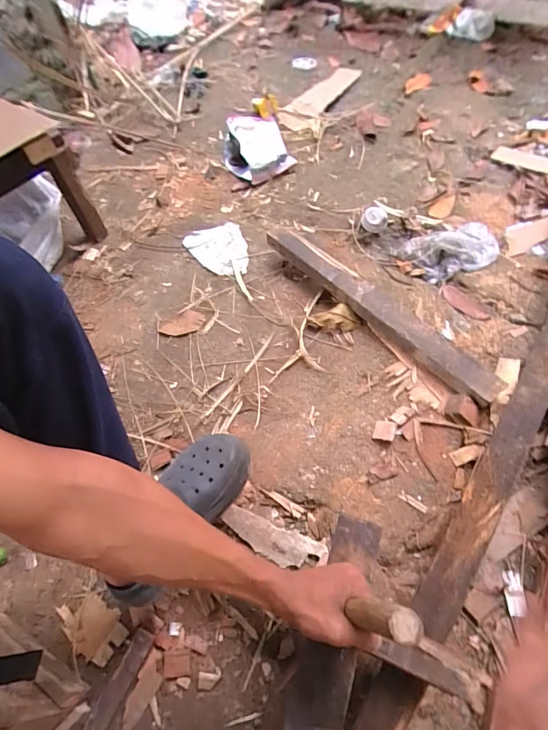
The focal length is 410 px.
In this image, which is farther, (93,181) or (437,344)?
(93,181)

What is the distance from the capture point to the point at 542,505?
0.705 meters

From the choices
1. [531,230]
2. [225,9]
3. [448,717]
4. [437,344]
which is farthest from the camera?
[225,9]

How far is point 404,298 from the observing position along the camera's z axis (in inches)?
38.31

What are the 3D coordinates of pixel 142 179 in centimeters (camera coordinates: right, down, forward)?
(-43.2, -60.7, 133.3)

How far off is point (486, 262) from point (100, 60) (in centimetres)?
158.0

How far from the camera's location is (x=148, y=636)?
0.643 m

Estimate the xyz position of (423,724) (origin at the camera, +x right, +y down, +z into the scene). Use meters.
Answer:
(0.208, 0.499, 0.565)

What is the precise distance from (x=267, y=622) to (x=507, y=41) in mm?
2402

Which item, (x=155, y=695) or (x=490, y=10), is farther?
(x=490, y=10)

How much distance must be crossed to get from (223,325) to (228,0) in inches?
85.09

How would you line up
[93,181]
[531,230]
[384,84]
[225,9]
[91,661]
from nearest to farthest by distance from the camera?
[91,661], [531,230], [93,181], [384,84], [225,9]

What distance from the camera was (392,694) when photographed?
0.529 m

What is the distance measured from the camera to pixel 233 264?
3.540 feet

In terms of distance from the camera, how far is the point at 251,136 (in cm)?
126.9

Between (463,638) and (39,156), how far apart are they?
124.7 centimetres

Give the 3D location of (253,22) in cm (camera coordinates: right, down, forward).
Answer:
(-10.5, -179.6, 213.2)

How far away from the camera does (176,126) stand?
58.50 inches

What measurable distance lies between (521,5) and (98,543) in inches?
99.62

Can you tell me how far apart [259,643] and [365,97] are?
1.880 m

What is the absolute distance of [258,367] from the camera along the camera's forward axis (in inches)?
35.31

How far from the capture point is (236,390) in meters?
0.870

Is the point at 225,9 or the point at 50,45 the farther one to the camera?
the point at 225,9
